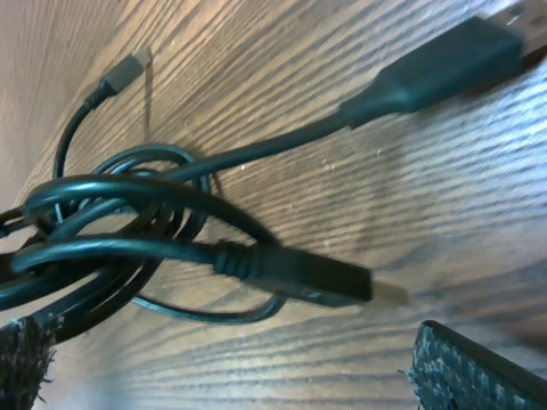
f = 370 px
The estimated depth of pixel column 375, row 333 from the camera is 5.2 in.
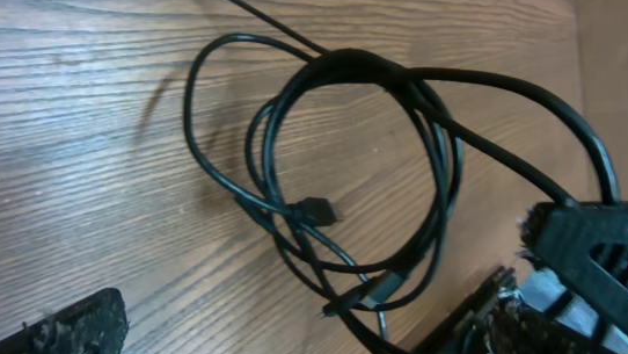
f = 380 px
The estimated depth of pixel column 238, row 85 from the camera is 10.8 in.
